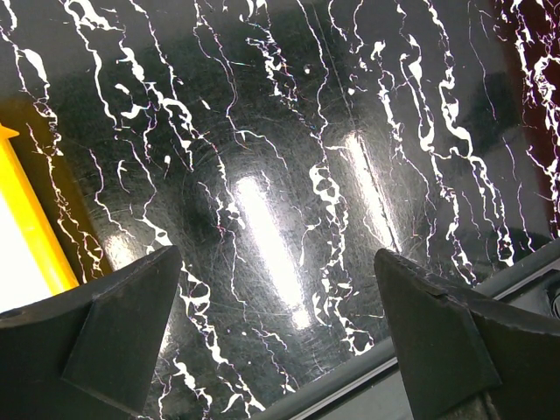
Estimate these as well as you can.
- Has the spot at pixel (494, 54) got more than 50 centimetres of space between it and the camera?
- no
